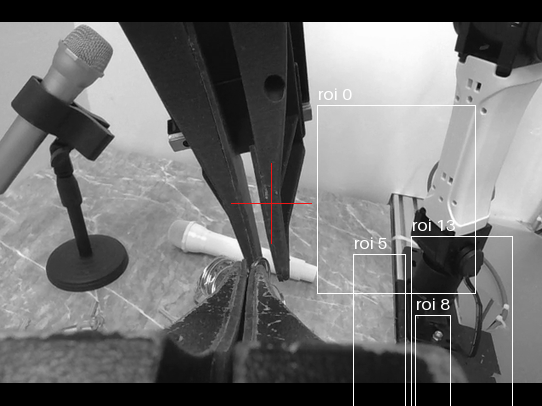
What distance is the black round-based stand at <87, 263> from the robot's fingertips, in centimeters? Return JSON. {"result_cm": 44.9}
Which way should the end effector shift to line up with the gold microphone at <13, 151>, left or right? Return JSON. {"result": "left"}
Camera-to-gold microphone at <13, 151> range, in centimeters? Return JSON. {"result_cm": 39.9}
